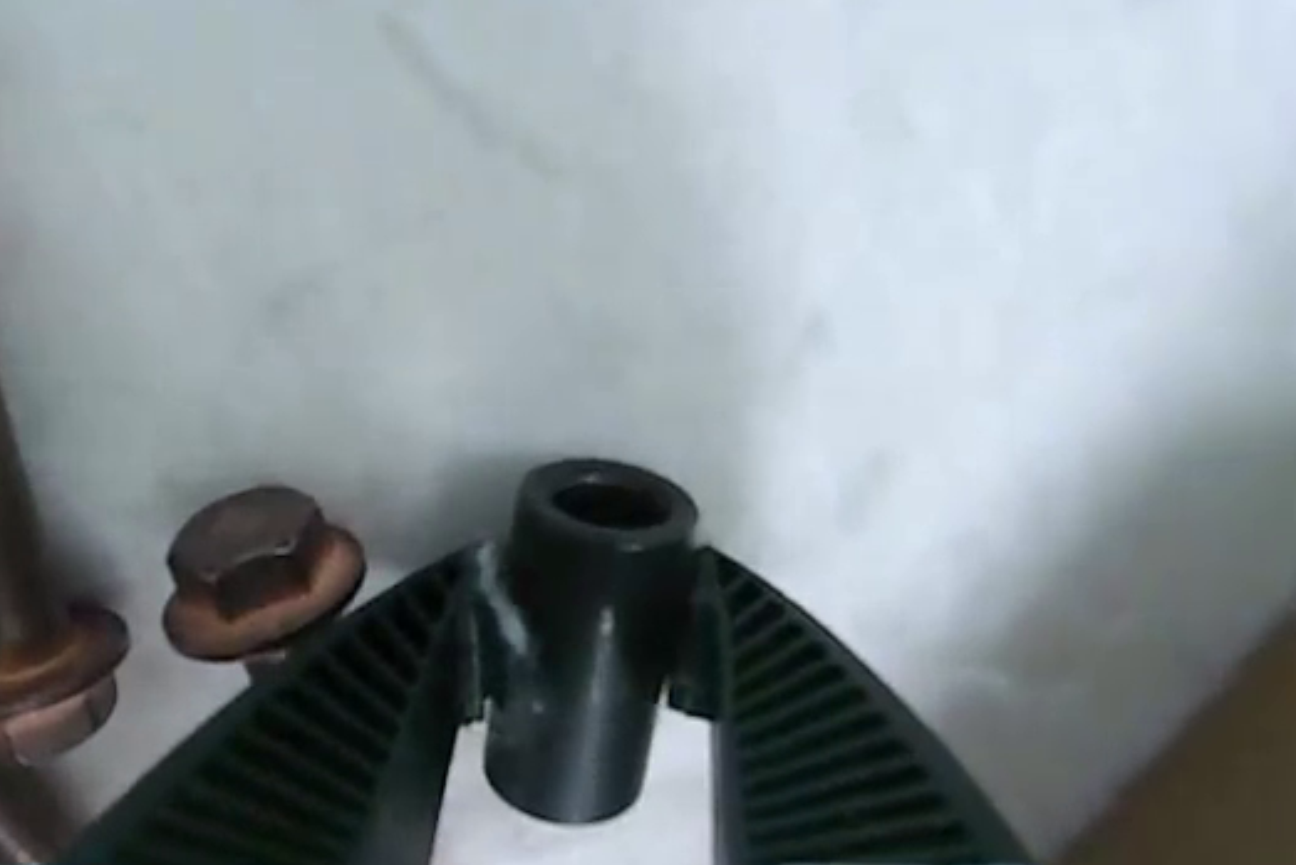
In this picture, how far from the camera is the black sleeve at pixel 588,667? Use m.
About 0.103 m.
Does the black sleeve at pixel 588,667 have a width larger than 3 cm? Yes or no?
No.
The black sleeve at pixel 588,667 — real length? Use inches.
About 1.4 in.
